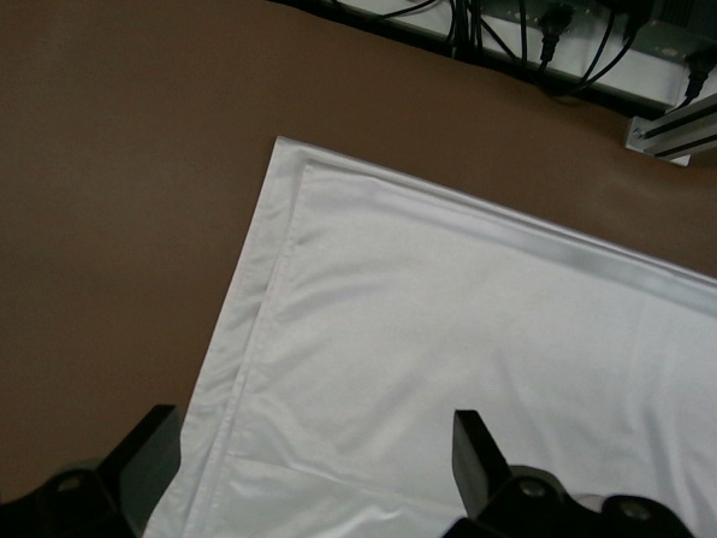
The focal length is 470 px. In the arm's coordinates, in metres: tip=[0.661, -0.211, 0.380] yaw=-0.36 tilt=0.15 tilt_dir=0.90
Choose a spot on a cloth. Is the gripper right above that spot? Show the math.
Cloth: pixel (463, 321)
Spot straight below the gripper: (324, 325)
Gap right in the picture ≈ 0.165 m
Gap up in the picture ≈ 0.000 m
Picture right, in the arm's axes = (cos(yaw), sin(yaw)) = (cos(-0.36), sin(-0.36)) = (0.936, -0.352)
Picture up, in the arm's axes = (-sin(yaw), cos(yaw)) = (0.352, 0.936)
Move = gap right · picture right + gap up · picture up = 0.165 · (0.936, -0.352) + 0.000 · (0.352, 0.936) = (0.154, -0.058) m
Target = tip + move = (0.661, -0.211) + (0.154, -0.058) = (0.815, -0.269) m
Length of the move = √(0.154² + (-0.058)²) = 0.165 m
Lined up (within 0.02 m)? 0.165 ≥ 0.02, so no
